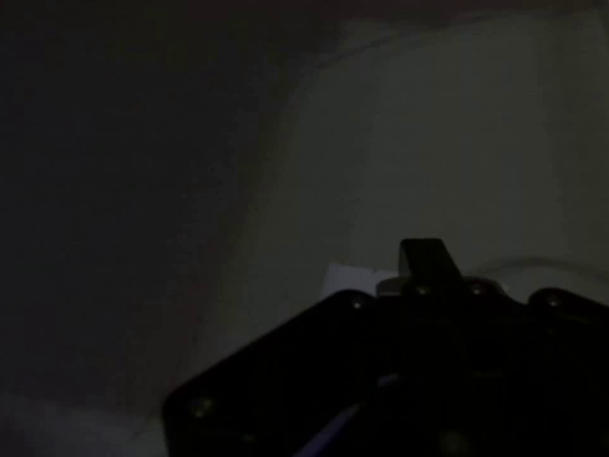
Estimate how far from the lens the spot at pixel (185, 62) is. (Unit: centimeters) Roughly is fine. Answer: About 37 cm from the camera.
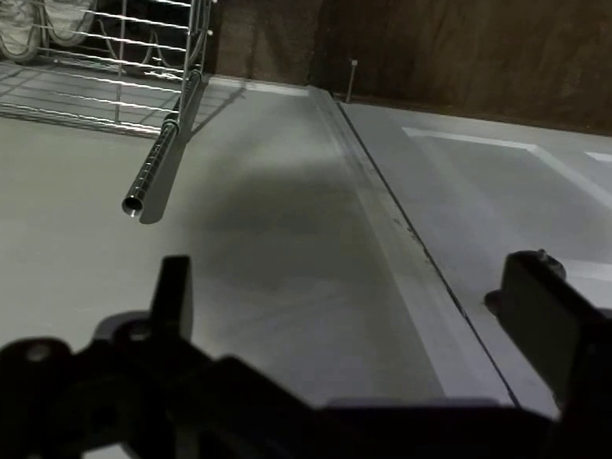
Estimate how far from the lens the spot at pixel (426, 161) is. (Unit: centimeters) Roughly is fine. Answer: About 108 cm from the camera.
